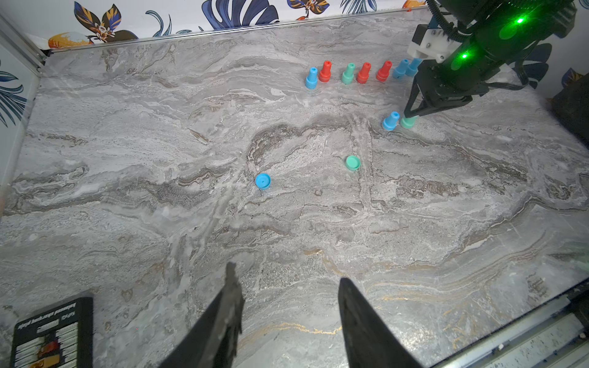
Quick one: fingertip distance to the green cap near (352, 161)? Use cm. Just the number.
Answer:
31.9
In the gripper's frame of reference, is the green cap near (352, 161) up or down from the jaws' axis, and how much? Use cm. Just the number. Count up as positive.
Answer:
-6.7
